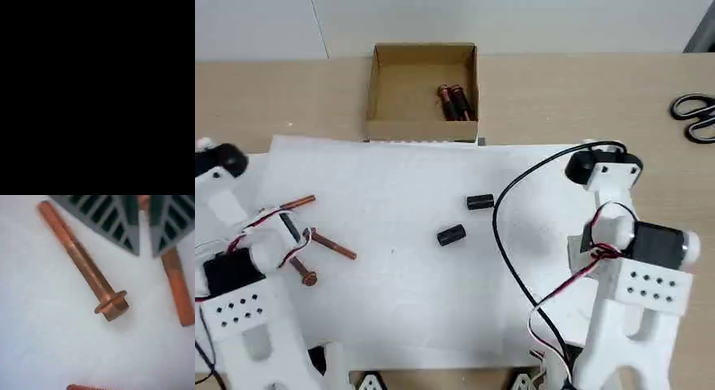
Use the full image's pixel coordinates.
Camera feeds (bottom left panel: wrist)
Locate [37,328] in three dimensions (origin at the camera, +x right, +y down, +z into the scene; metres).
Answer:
(-0.073, 0.044, 0.218)

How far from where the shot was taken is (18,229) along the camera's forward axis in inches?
8.72

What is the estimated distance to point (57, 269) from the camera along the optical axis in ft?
0.744

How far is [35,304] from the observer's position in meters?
0.220

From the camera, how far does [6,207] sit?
0.724ft

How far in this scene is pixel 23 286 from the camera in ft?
0.716

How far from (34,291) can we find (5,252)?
5.9cm

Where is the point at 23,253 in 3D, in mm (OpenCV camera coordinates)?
(-91, -47, 221)

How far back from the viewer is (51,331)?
22.2cm

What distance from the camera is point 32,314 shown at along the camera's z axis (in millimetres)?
218

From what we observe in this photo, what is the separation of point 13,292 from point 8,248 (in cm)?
5.4

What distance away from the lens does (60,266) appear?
22.8 cm
